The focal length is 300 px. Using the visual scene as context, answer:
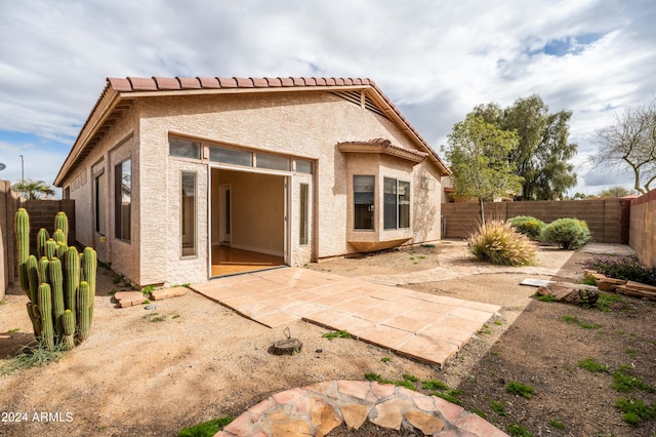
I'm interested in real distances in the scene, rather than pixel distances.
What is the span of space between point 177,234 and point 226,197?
6.50 metres

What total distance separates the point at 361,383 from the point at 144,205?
514 cm

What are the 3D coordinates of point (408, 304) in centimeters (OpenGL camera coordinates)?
(136, -145, -514)

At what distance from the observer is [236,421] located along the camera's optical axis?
2.23m

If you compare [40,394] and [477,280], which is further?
[477,280]

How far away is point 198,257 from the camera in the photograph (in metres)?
6.56

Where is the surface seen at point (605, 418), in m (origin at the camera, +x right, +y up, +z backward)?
(2.15, -1.55, -2.36)

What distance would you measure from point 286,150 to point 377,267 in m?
4.19

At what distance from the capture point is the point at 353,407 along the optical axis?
2.42 meters

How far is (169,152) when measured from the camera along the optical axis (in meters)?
6.10

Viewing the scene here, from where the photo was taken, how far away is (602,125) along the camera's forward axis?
21.7 metres

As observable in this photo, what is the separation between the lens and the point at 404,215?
36.9ft

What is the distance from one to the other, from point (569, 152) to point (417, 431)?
33.8 metres

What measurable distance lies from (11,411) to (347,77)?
10.1 metres

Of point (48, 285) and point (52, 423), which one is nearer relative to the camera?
point (52, 423)

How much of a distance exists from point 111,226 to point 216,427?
7.55 metres

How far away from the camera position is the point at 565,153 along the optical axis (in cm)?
2756

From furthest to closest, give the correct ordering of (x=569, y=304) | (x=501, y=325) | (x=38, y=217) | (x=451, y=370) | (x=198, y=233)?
(x=38, y=217)
(x=198, y=233)
(x=569, y=304)
(x=501, y=325)
(x=451, y=370)

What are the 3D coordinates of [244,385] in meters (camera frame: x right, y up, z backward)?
(-0.76, -1.52, -2.77)

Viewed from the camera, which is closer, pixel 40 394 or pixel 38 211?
pixel 40 394

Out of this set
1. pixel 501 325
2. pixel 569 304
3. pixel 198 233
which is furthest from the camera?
pixel 198 233

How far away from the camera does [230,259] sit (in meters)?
9.53

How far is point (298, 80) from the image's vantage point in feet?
26.7
